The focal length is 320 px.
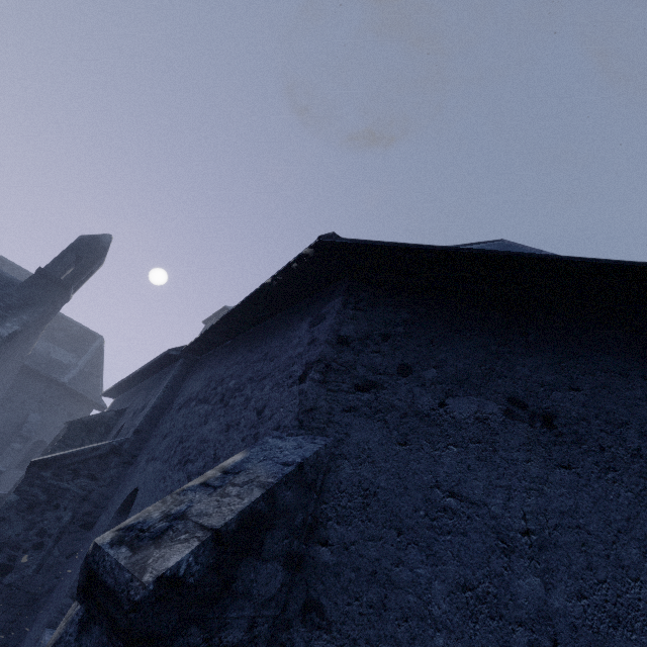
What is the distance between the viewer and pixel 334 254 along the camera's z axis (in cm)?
387

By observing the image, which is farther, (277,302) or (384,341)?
(277,302)

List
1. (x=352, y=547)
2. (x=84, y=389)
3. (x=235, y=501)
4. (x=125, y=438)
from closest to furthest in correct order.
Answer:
(x=235, y=501), (x=352, y=547), (x=125, y=438), (x=84, y=389)

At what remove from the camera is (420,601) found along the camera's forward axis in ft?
7.23

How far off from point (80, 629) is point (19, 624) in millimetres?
6616

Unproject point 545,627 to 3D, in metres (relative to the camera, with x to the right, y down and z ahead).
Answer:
(1.39, 1.91, 2.03)

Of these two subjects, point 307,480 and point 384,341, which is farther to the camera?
point 384,341

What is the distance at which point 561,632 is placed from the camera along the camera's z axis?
6.59ft

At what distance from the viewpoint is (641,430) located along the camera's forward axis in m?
2.60

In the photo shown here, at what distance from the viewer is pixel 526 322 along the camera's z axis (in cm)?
336

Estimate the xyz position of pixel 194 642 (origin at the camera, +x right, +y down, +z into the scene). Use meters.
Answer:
(-0.68, 1.68, 1.70)

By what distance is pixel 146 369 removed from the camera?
408 inches

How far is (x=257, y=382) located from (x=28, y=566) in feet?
19.1

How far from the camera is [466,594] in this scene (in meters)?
2.18

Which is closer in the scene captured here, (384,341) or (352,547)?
(352,547)

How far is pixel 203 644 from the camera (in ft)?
5.73

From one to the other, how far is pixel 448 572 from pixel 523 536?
1.97 feet

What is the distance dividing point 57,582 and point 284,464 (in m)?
6.82

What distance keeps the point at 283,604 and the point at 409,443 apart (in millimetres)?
1490

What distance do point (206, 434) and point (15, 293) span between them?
1346 centimetres

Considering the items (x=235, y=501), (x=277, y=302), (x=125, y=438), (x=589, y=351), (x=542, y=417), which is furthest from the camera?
(x=125, y=438)

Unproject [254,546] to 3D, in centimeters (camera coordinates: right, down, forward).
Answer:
(-44, 142, 206)

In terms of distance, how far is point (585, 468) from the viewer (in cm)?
250
